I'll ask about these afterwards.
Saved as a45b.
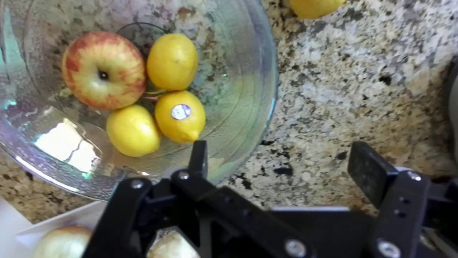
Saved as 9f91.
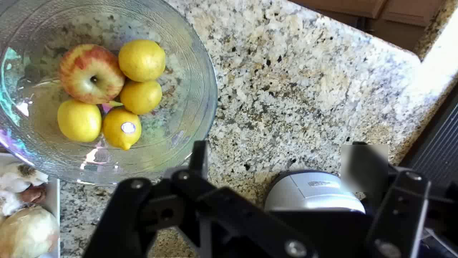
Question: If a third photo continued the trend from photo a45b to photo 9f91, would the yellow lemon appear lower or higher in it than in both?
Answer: Lower.

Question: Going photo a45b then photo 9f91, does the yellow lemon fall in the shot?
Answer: Yes.

